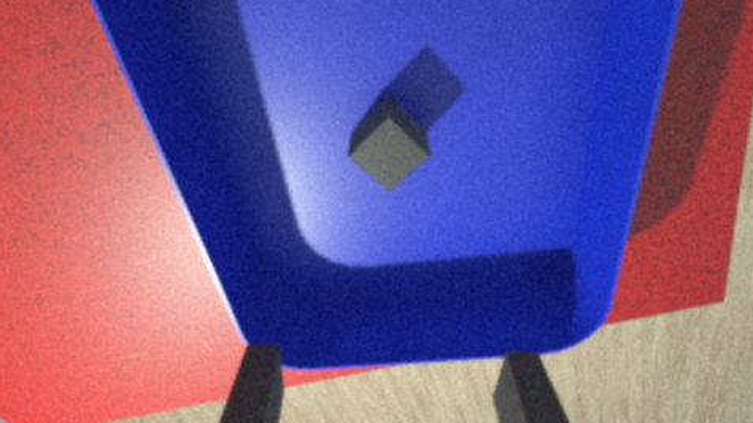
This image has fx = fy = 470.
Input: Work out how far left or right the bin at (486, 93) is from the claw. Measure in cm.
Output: 6.0 right
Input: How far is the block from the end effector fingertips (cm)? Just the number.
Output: 14.9
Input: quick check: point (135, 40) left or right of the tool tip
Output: left
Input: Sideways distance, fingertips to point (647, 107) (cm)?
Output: 11.6 right
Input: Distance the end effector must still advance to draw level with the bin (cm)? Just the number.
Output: 18.0
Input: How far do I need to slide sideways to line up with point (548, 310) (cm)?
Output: 11.8 right
